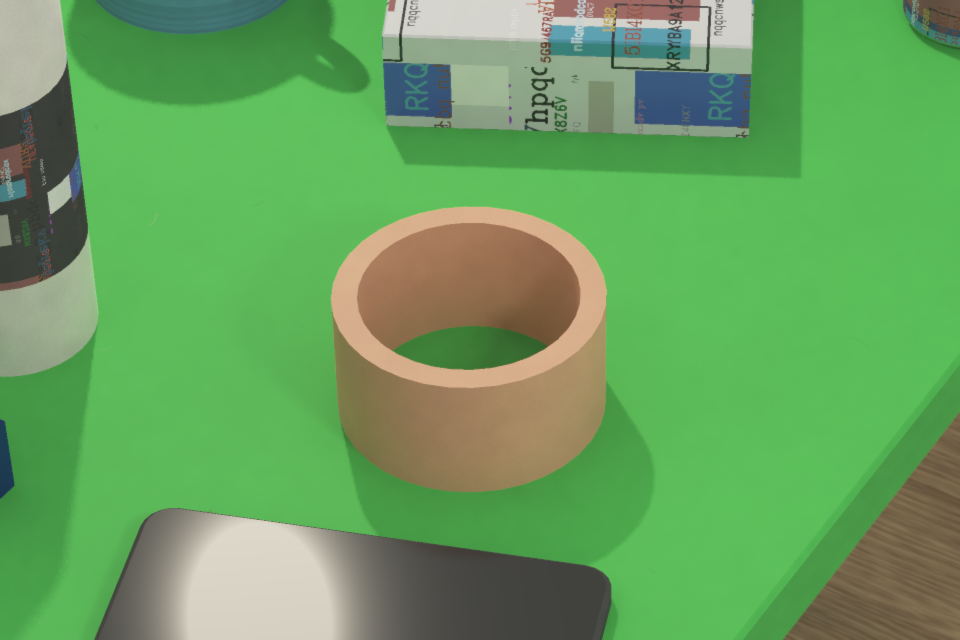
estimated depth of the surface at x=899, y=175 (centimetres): 128
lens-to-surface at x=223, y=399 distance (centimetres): 120
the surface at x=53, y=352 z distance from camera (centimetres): 121
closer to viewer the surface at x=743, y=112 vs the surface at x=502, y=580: surface at x=502, y=580
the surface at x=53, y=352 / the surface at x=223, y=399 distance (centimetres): 6
